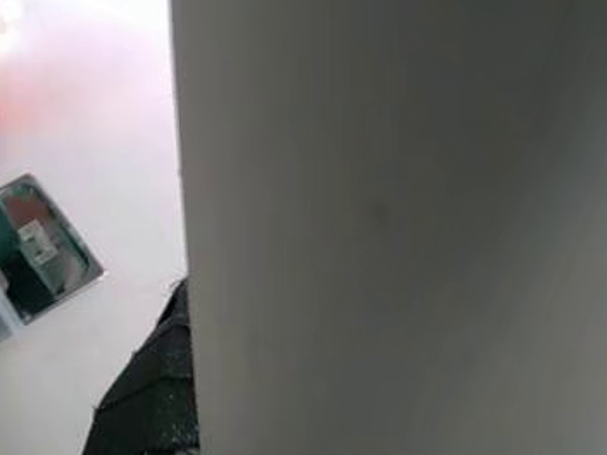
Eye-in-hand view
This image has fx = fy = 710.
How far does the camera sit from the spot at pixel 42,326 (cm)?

94.7cm.

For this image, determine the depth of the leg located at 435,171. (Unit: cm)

5.8cm.

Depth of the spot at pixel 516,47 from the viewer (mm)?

53mm.

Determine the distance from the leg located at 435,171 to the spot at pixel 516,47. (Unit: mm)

12mm.

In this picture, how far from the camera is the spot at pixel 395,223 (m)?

0.061m.

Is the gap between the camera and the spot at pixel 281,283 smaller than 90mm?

Yes.

